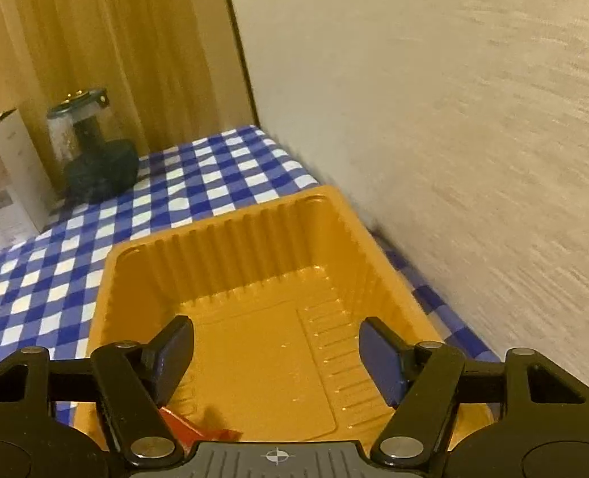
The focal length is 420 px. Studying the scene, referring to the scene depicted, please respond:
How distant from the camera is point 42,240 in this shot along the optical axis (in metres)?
0.543

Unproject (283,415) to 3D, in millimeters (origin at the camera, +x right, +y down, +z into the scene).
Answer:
(-7, 117, 265)

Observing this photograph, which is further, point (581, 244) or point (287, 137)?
point (287, 137)

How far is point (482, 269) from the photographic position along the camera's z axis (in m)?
0.262

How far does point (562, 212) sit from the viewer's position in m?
0.178

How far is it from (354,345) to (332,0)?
281 millimetres

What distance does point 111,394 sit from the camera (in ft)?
0.232

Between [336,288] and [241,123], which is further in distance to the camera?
[241,123]

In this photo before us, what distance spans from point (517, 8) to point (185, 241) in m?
0.306

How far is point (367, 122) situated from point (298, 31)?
0.494 ft

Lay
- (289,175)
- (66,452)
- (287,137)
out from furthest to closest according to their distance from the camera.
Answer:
(287,137) > (289,175) > (66,452)

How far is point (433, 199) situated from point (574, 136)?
0.469 ft

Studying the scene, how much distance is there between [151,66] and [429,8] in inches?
21.71

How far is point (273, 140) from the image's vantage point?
2.294ft

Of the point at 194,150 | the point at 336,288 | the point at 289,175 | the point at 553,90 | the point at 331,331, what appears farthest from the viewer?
the point at 194,150

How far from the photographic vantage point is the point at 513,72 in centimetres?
17.5

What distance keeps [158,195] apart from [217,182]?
90 mm

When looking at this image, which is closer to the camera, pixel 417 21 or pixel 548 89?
pixel 548 89

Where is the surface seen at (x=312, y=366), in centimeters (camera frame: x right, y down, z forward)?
(1.4, 9.1, 29.4)

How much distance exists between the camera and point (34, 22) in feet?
1.717

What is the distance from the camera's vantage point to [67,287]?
0.437m

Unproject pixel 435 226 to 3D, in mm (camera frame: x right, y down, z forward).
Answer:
(105, -9, 305)

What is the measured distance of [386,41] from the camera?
273 millimetres
